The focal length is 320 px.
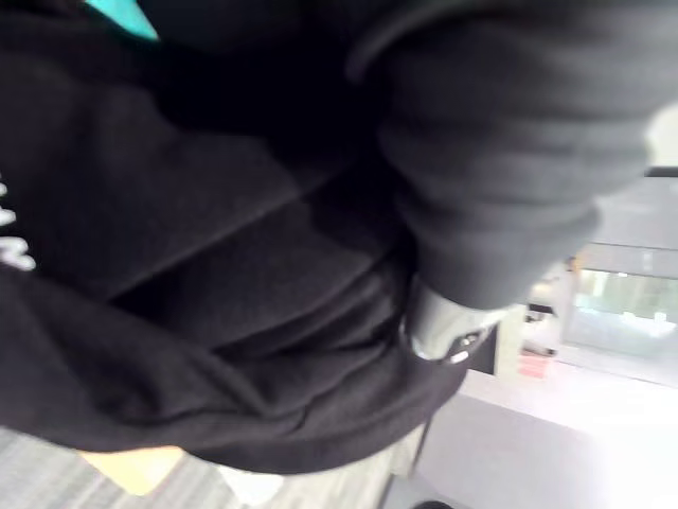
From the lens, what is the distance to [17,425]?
12.6cm

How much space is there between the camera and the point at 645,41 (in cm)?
10.5
